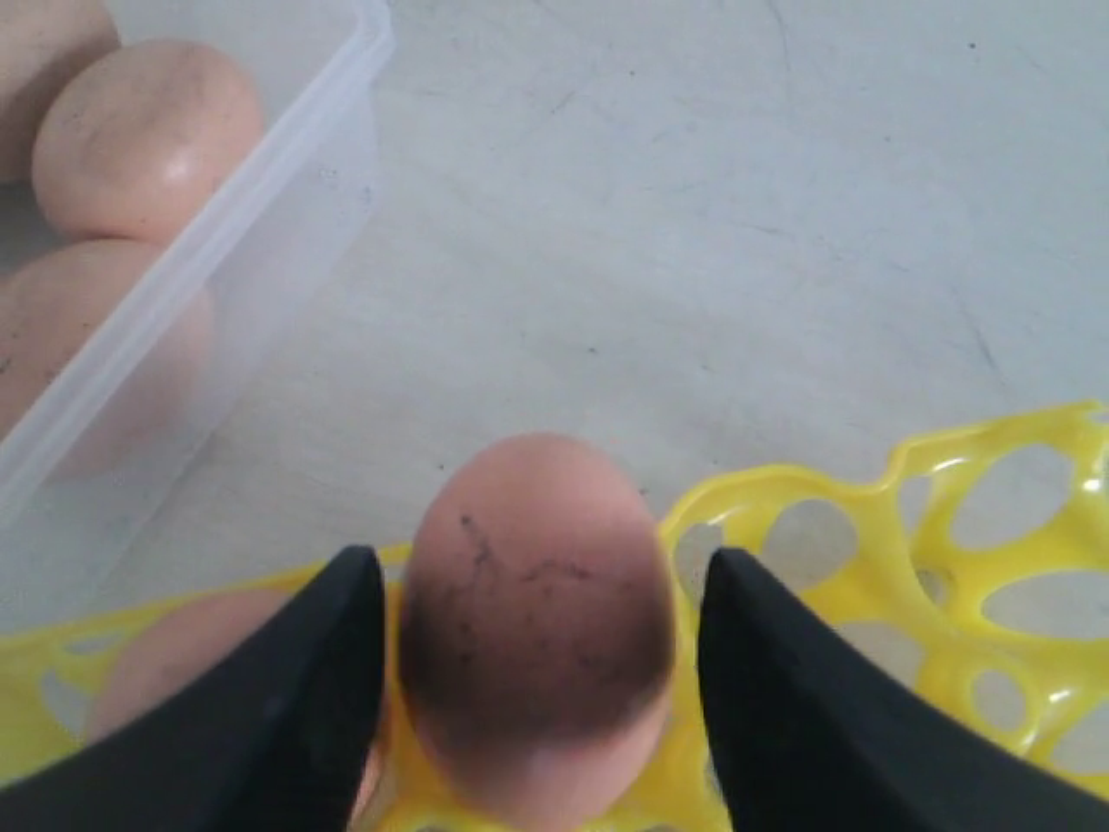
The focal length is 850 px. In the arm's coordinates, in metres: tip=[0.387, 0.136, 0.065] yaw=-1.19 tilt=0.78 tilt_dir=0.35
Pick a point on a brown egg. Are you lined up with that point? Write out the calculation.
Brown egg: at (534, 607)
Spot straight below the gripper: (546, 605)
Gap right in the image: about -0.003 m
Gap up in the image: about -0.004 m
Image right, in the arm's axes = (cos(yaw), sin(yaw)) = (cos(-1.19), sin(-1.19)) = (0.372, -0.928)
Image up, in the arm's axes = (-sin(yaw), cos(yaw)) = (0.928, 0.372)
Move = gap right * image right + gap up * image up = -0.003 * (0.372, -0.928) + (-0.004) * (0.928, 0.372) = (-0.005, 0.001) m
New position = tip + move = (0.387, 0.136) + (-0.005, 0.001) = (0.382, 0.137) m
Length of the move = sqrt((-0.005)^2 + 0.001^2) = 0.005 m
Lined up (within 0.02 m)? 0.005 < 0.02, so yes
